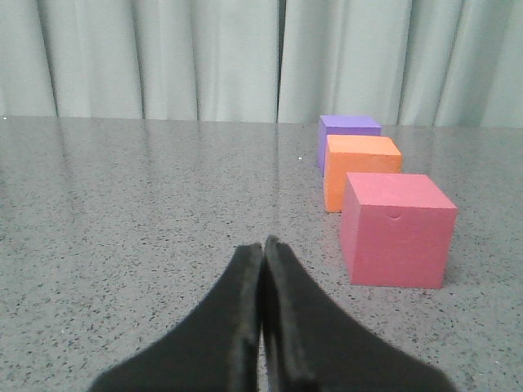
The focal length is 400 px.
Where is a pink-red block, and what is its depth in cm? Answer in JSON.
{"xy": [398, 218], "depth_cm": 25.6}
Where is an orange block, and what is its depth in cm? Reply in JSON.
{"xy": [351, 153], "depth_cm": 36.0}
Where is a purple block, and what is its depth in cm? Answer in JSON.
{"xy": [331, 124], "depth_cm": 46.3}
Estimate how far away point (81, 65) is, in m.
0.702
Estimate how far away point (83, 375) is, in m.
0.206
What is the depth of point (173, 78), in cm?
69.6
